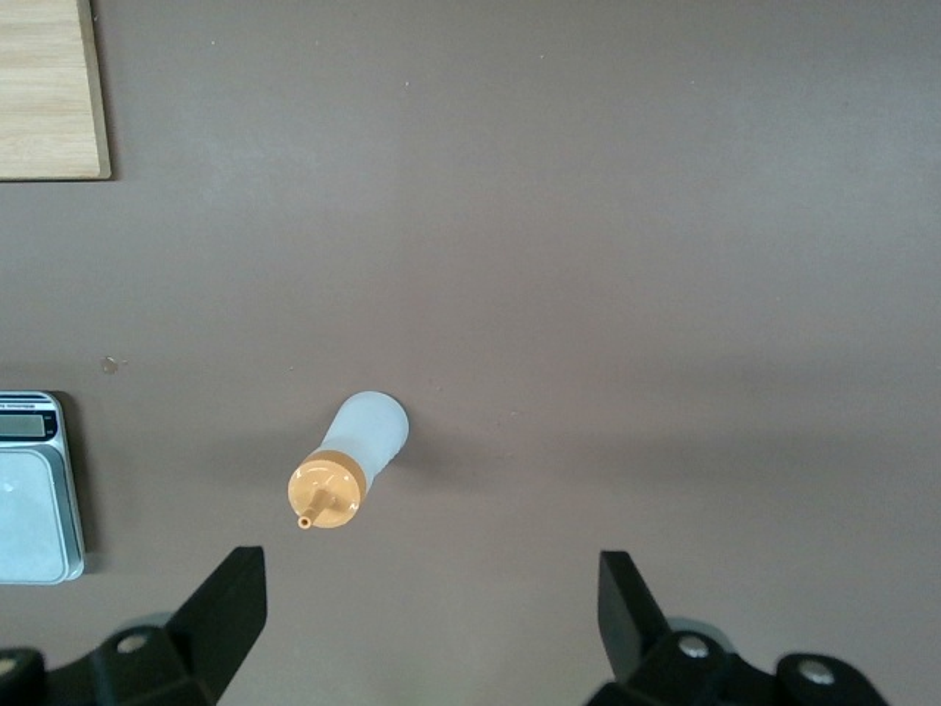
Q1. The translucent whitish squeeze bottle — how far ahead of the fingertips along the approach axis (cm)?
A1. 23.1 cm

Q2. does the gripper need to shift right to line up with the translucent whitish squeeze bottle
True or false?
A2. false

